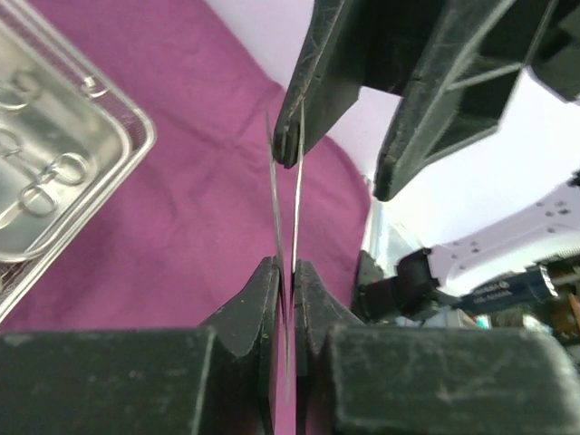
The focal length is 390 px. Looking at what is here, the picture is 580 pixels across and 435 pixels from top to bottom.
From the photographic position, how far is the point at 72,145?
1.169 feet

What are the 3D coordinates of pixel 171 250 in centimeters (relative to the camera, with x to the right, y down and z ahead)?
(-12.0, 3.4, 39.8)

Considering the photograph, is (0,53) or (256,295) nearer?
(256,295)

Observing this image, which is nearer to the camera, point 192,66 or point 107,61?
point 107,61

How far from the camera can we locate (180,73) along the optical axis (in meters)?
0.52

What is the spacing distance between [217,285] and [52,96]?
0.780 feet

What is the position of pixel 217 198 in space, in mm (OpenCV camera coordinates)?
(-88, -22, 476)

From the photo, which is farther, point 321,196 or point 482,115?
point 321,196

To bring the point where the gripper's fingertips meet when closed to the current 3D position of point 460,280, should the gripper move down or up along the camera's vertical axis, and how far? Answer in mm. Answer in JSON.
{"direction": "down", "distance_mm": 63}

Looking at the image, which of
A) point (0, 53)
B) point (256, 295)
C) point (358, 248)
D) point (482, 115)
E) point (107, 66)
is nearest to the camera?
point (256, 295)

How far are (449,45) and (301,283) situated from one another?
7.6 centimetres

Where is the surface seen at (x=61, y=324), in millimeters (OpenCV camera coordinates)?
(-175, 82, 296)

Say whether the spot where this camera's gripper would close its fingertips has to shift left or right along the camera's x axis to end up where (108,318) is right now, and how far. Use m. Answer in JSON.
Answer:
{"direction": "left", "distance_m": 0.149}

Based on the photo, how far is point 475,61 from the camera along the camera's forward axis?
0.430 feet

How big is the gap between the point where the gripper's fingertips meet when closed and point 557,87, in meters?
0.22

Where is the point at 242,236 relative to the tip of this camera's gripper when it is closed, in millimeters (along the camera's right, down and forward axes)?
(-56, 5, 334)

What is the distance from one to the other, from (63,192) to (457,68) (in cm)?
33.2

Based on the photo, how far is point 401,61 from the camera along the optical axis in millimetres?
160

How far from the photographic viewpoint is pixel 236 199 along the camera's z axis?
1.643ft

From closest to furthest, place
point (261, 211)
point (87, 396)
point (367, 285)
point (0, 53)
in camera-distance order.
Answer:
point (87, 396)
point (0, 53)
point (261, 211)
point (367, 285)

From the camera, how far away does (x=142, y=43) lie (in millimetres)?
487

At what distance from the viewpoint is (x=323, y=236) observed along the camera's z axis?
2.037 ft

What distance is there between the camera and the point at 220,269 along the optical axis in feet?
1.43

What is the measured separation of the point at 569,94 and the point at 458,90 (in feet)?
0.57

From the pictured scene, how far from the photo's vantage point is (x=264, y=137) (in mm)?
603

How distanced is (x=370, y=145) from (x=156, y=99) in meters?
0.46

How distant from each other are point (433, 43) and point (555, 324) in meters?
3.54
